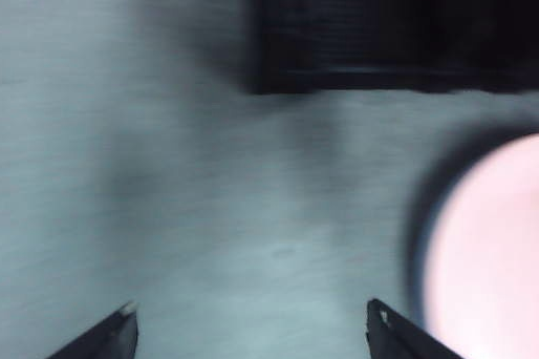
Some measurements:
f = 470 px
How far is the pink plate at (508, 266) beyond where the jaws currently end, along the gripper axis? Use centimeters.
16.1 centimeters

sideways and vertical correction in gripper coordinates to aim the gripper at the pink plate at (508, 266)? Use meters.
0.158 meters to the right, 0.071 meters down

